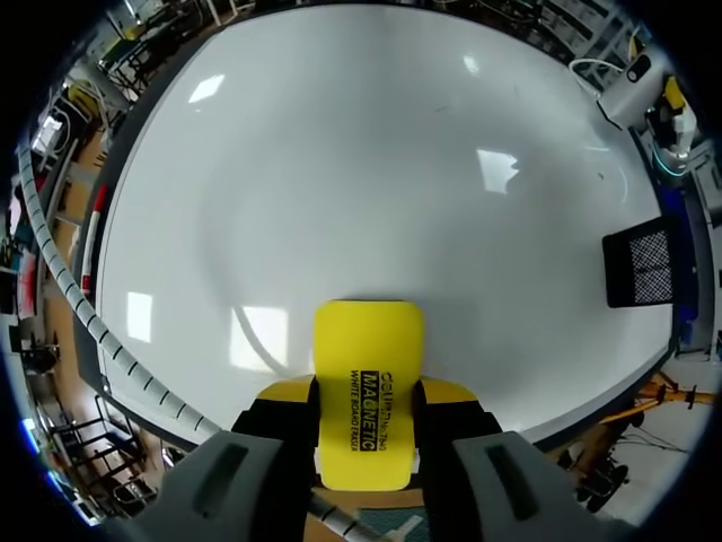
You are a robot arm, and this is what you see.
Operator: Depth to point (x=467, y=105), please.
Robot: approximately 6.2 inches
Operator: I'm wondering how far point (x=467, y=105) is from point (x=424, y=368).
Robot: approximately 8.4 inches
Operator: camera to point (x=424, y=368) distance pls
Robot: approximately 5.1 inches
Operator: Compute the depth of point (x=555, y=387) in camera coordinates.
Robot: approximately 5.0 inches
